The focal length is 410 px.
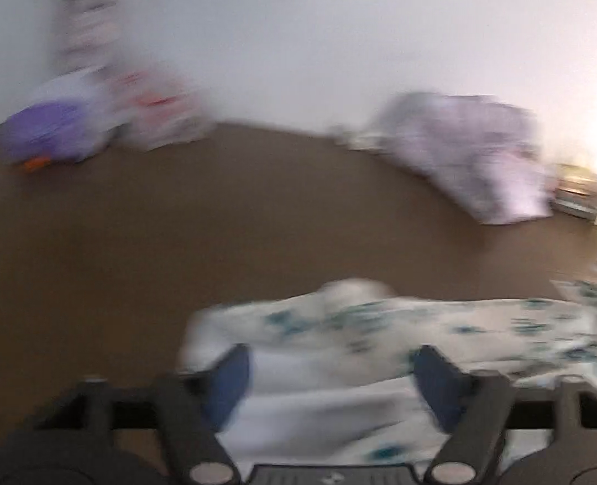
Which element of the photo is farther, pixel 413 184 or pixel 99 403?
pixel 413 184

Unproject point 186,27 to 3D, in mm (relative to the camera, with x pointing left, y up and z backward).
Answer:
(232, 428, -722)

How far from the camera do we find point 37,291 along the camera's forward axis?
0.895ft

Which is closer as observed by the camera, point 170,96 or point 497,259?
point 497,259

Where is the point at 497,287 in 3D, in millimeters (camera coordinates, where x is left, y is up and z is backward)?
(-194, -43, -366)

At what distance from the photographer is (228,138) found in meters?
0.63

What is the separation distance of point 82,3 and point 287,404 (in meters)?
0.81

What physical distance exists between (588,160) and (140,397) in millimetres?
895

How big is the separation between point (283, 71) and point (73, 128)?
408 mm

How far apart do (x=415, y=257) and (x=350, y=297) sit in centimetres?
13.1

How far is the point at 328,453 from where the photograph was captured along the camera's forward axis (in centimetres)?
19.2

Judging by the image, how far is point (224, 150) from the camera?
0.57 m

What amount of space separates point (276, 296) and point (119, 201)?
21.7cm

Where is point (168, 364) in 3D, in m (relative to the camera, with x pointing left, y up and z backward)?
(0.082, -0.075, -0.240)

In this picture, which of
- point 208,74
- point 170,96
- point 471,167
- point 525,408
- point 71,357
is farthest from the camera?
point 208,74

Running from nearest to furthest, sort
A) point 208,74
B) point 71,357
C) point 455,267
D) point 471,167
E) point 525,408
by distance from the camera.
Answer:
point 525,408
point 71,357
point 455,267
point 471,167
point 208,74

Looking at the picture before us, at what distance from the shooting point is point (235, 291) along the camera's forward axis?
31.1 cm

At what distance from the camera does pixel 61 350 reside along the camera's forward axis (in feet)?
0.76

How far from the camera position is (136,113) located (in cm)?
59.4

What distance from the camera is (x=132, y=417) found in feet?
0.27

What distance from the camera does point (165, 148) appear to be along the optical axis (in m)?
0.56

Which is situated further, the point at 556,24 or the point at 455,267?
the point at 556,24

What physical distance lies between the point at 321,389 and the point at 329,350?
3.5 centimetres
